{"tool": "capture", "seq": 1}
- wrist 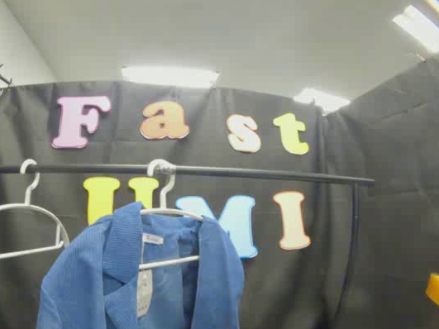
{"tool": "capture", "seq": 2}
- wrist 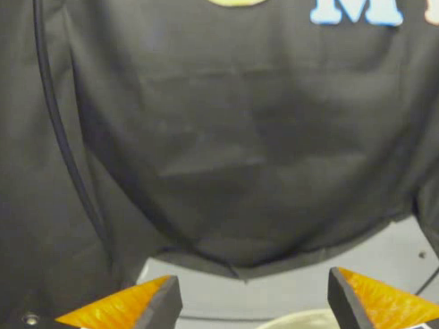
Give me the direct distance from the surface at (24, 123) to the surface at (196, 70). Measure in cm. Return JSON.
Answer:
{"answer_cm": 66.0}
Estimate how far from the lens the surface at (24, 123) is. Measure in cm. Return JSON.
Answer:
{"answer_cm": 82.1}
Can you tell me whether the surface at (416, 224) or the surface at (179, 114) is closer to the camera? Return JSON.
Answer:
{"answer": "surface at (179, 114)"}
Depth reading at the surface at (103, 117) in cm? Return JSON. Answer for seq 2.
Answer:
{"answer_cm": 104.5}
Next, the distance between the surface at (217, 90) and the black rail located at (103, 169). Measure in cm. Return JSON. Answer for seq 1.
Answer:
{"answer_cm": 95.6}
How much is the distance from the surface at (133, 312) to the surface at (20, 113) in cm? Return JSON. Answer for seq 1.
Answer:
{"answer_cm": 145.2}
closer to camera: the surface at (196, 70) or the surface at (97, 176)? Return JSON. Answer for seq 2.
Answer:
{"answer": "surface at (196, 70)"}
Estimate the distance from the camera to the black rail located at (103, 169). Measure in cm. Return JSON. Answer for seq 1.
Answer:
{"answer_cm": 52.4}
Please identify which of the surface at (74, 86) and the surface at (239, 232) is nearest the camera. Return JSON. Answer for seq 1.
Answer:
{"answer": "surface at (239, 232)"}
